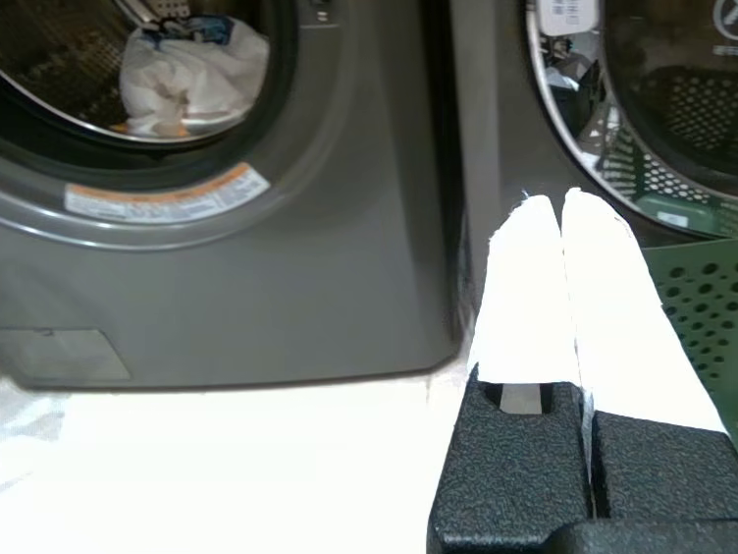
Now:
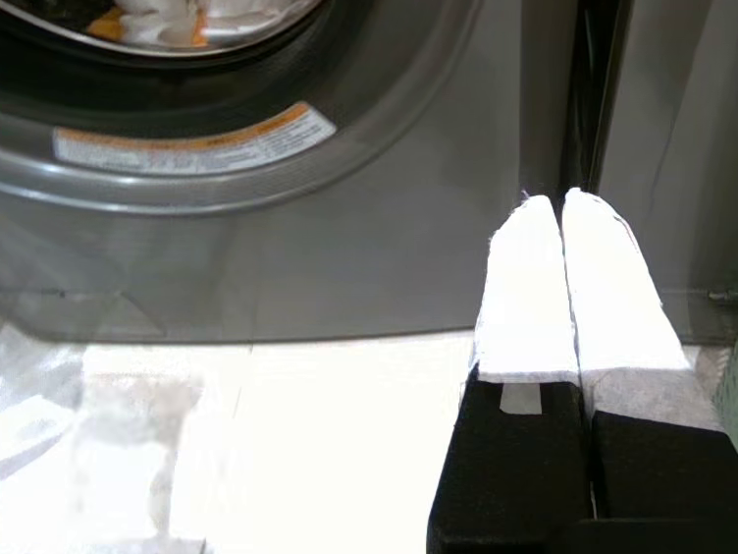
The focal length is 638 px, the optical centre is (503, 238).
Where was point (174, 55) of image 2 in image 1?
[162, 141]
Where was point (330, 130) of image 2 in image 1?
[265, 185]
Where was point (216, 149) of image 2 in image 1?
[181, 201]
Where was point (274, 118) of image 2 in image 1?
[224, 175]
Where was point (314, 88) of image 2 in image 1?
[252, 151]
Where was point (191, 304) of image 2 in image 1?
[155, 343]
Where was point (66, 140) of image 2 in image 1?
[73, 194]
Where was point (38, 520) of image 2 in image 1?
out of view
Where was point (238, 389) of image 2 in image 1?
[187, 427]
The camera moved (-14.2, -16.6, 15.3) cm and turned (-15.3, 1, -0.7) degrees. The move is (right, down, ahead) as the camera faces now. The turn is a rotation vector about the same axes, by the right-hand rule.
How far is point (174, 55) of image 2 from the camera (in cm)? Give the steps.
Match in image 1: (162, 141)
Lens distortion: small
With the camera's turn undone = (162, 141) rotated by (15.3, -1, 0.7) degrees = (121, -52)
Disparity in y = -52 − 55 = -107 px
Pixels from centre = -52 − 238 = -290 px
Depth = (focal length × move down − pixels from centre × move ahead) ÷ disparity = (638 × (-16.6) − (-290) × 15.3) ÷ (-107) = (-10590.8 − (-4437)) ÷ (-107) = -6153.8 ÷ (-107) = 57.5 cm
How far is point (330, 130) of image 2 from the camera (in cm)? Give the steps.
Match in image 1: (265, 185)
Lens distortion: small
With the camera's turn undone = (265, 185) rotated by (15.3, -1, 0.7) degrees = (239, 1)
Disparity in y = 1 − 130 = -129 px
Pixels from centre = 1 − 238 = -237 px
Depth = (focal length × move down − pixels from centre × move ahead) ÷ disparity = (638 × (-16.6) − (-237) × 15.3) ÷ (-129) = (-10590.8 − (-3626.1)) ÷ (-129) = -6964.7 ÷ (-129) = 54.0 cm
